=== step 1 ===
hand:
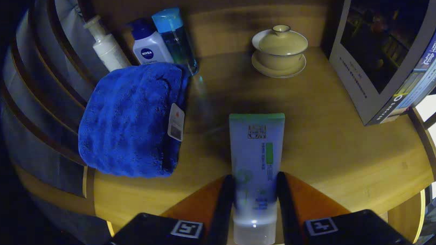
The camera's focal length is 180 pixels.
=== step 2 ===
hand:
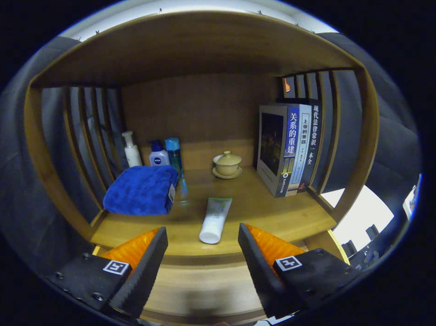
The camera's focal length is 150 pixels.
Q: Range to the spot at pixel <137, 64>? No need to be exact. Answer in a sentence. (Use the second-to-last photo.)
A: The camera is 34 cm from the spot at pixel <137, 64>.
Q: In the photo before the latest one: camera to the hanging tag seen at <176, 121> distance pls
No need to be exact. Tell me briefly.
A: Depth: 23 cm.
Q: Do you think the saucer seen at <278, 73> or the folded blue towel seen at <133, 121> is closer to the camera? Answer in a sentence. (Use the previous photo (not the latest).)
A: I'd say the folded blue towel.
